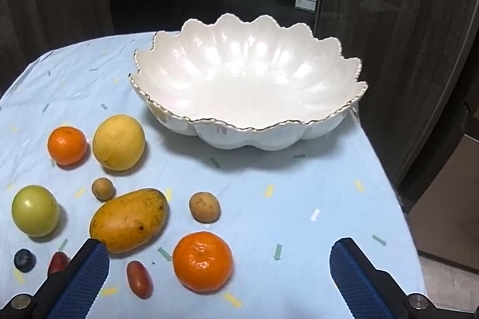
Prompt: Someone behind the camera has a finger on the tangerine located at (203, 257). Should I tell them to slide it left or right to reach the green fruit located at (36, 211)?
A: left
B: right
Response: A

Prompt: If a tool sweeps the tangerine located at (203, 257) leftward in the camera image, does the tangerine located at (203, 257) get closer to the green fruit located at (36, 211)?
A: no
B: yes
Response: B

